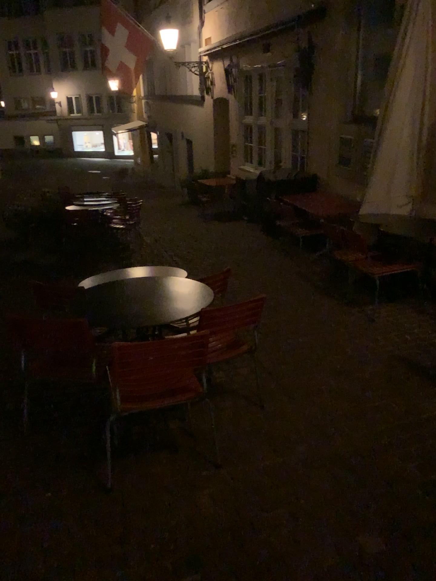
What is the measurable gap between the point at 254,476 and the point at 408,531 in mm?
698

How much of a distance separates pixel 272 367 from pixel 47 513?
1.78m

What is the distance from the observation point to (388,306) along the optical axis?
4375 millimetres

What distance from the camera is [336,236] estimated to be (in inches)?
178

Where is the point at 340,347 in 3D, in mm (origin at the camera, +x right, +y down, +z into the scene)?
(944, 482, 3689)

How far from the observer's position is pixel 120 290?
2760 millimetres

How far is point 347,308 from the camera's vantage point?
4.43 metres

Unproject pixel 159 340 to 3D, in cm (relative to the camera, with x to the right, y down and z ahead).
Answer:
(-25, 24, 208)

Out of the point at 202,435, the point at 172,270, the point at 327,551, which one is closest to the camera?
the point at 327,551

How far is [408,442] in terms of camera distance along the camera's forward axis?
2488 millimetres

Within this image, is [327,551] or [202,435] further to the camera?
[202,435]

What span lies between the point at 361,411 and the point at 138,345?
4.91 feet

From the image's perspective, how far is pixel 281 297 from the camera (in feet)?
15.9

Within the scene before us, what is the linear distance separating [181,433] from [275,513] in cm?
75

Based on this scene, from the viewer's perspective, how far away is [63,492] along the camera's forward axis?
87.6 inches

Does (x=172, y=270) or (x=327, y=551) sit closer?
(x=327, y=551)

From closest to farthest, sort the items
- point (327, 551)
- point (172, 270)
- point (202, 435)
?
point (327, 551)
point (202, 435)
point (172, 270)

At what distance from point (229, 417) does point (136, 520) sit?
0.90m

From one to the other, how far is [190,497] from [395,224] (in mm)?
3352

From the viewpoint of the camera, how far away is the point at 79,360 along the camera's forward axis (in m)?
2.57

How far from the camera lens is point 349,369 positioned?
333 cm

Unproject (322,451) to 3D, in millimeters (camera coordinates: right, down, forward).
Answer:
(543, 863, 2488)
